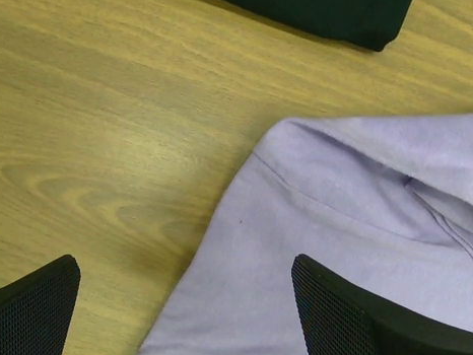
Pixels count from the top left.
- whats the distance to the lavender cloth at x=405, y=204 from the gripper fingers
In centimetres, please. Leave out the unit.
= 13.7
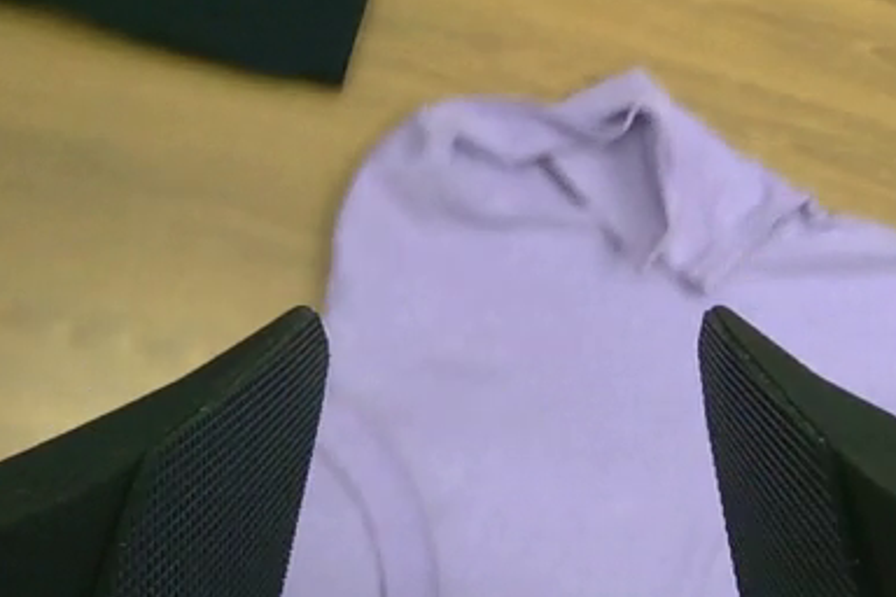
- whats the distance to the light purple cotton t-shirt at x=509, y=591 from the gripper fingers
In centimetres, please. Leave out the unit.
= 24.5
